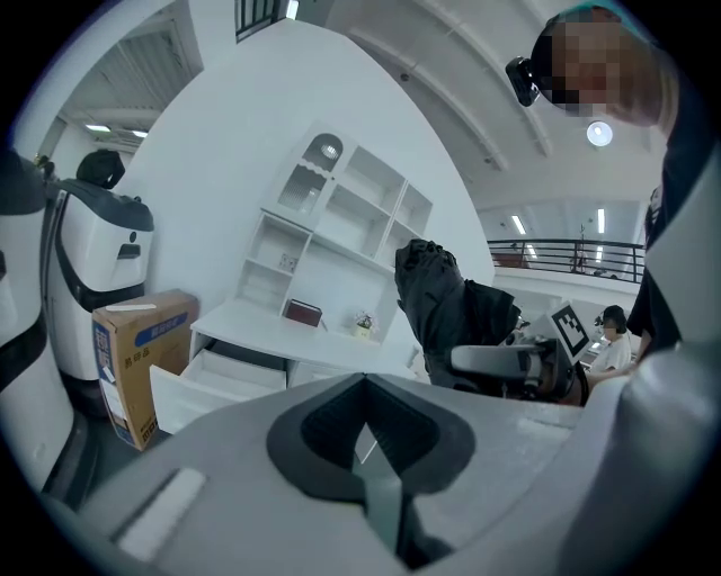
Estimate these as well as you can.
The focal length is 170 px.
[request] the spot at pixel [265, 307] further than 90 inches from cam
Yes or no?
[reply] no
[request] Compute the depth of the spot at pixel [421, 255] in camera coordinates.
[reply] about 7.6 inches
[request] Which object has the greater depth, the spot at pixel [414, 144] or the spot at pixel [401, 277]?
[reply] the spot at pixel [414, 144]
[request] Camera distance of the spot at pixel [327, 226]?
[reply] about 43.2 inches
